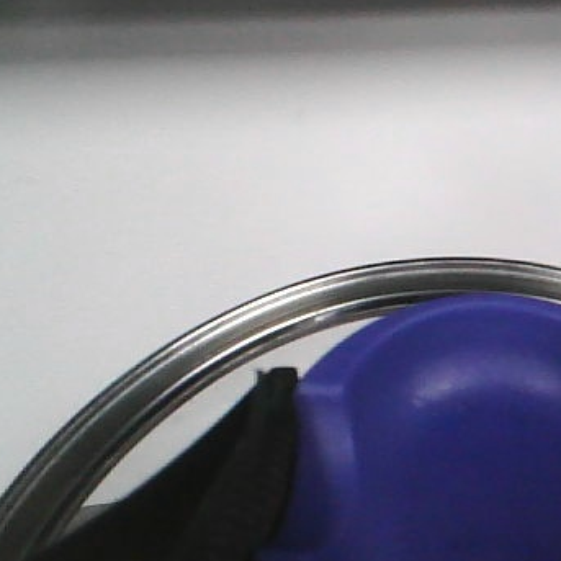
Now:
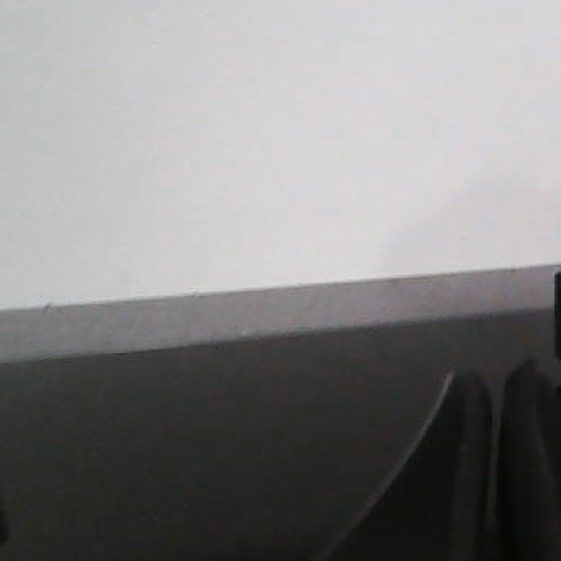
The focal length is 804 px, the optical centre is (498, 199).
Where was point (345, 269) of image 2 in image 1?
hidden
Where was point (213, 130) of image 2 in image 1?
[124, 330]
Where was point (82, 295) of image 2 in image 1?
out of view
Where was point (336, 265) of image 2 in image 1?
hidden
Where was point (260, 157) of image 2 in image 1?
hidden
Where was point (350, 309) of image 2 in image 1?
hidden
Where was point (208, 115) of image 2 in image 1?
[117, 314]
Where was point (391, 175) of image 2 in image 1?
hidden
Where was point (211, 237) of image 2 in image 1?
hidden
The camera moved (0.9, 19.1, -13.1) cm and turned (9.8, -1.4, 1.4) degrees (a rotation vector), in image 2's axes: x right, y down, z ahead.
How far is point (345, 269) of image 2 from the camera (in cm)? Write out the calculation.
In image 1: hidden, so can't triangulate
Estimated depth ≈ 58.8 cm
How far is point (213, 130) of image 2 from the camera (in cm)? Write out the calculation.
In image 1: (124, 330)
Lens distortion: small
With the camera's turn undone = (124, 330) rotated by (-9.8, 1.4, -1.4) degrees = (137, 484)
Parallax in y = 484 - 130 = 354 px
Pixels from centre = 484 - 199 = 285 px
Depth = (focal length × move down - pixels from centre × move ahead) / parallax = (804 × 19.1 - 285 × (-13.1)) / 354 = (15356.4 - (-3733.5)) / 354 = 19089.9 / 354 = 53.9 cm
